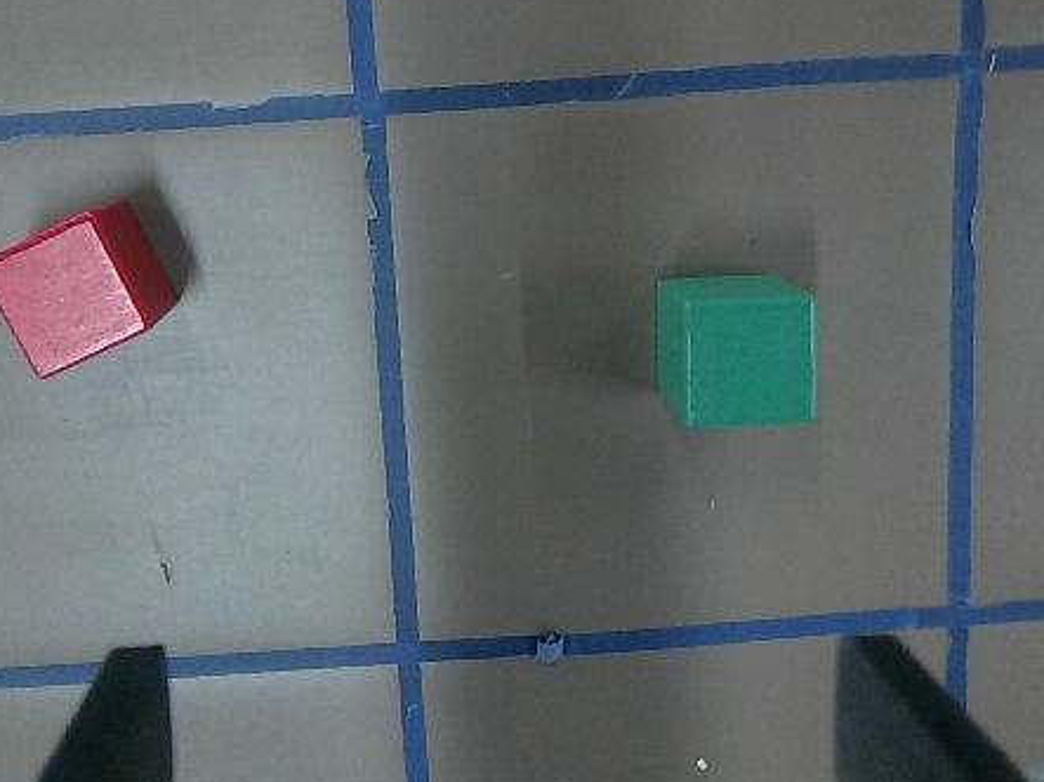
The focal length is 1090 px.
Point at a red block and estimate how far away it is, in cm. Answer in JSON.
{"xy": [86, 286], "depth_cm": 40.2}
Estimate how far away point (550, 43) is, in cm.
43.6
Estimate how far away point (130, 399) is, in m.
0.46
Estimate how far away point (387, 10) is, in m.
0.43
